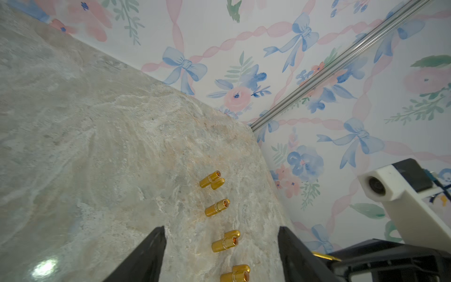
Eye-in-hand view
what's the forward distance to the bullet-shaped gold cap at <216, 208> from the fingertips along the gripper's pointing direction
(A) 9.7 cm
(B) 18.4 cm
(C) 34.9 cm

(B)

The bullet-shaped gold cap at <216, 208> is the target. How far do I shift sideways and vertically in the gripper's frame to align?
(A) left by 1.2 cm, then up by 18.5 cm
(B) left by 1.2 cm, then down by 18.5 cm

(B)

